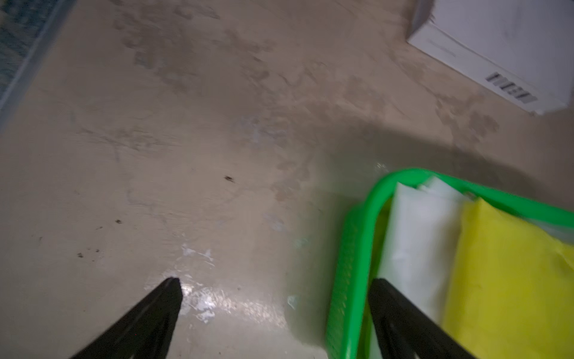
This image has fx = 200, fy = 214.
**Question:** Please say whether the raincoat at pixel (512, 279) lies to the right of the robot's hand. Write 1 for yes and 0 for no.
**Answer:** 1

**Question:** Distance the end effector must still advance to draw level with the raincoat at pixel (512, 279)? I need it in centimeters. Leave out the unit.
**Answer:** 5.4

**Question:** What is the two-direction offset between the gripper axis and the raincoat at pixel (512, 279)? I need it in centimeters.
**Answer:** right: 20.1 / down: 6.6

